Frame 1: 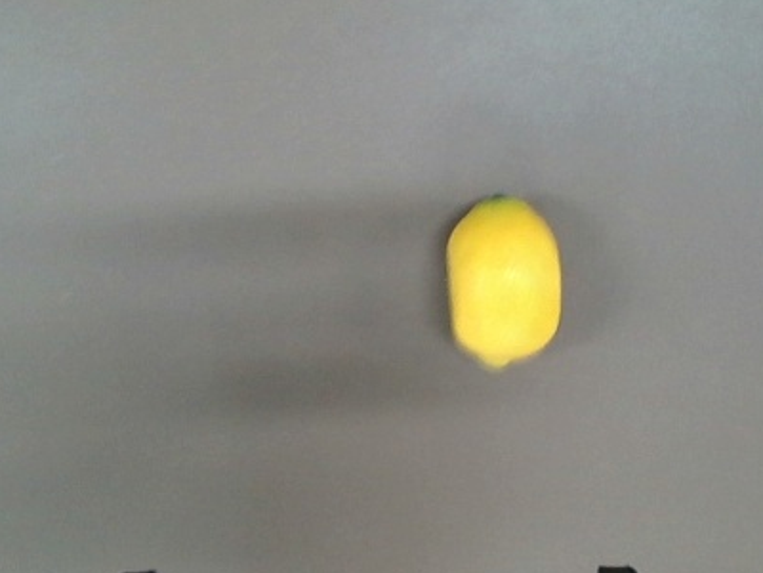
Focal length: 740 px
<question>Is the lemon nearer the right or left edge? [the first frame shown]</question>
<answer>right</answer>
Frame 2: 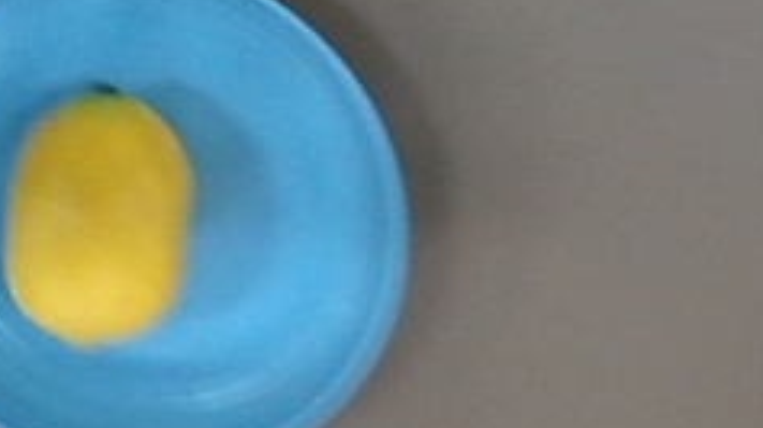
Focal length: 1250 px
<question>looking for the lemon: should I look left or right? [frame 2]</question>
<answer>left</answer>
